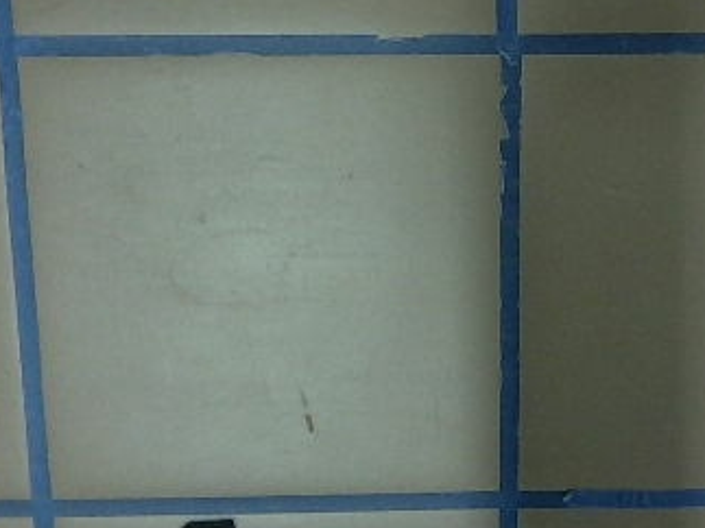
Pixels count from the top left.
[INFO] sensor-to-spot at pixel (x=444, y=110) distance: 0.488 m
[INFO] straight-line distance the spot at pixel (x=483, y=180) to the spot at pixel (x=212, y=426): 0.188 m
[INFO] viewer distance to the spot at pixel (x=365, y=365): 0.525 m
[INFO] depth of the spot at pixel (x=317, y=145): 0.497 m
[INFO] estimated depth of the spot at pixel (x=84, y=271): 0.522 m
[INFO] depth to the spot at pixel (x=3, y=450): 0.550 m
